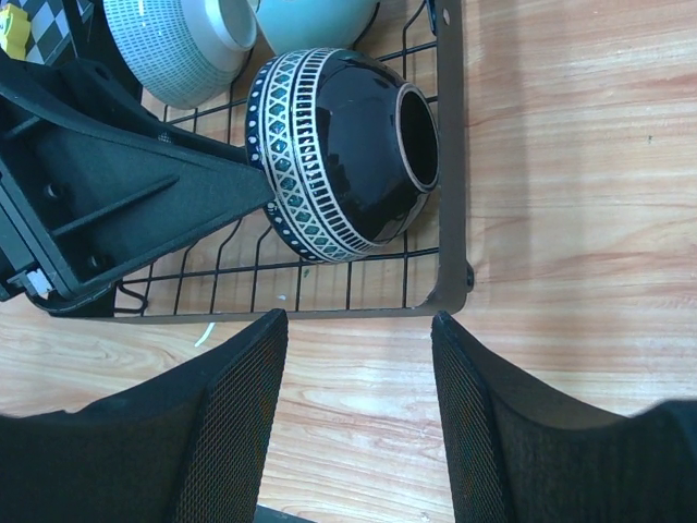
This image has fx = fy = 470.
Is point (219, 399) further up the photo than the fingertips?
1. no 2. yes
1. no
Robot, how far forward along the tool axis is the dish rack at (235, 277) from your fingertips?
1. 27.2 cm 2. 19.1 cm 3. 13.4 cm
3. 13.4 cm
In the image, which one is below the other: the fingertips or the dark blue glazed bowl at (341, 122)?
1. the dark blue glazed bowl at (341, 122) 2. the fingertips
2. the fingertips
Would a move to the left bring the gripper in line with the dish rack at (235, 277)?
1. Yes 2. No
1. Yes
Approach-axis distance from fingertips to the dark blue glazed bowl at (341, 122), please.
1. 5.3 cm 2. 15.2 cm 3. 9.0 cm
3. 9.0 cm
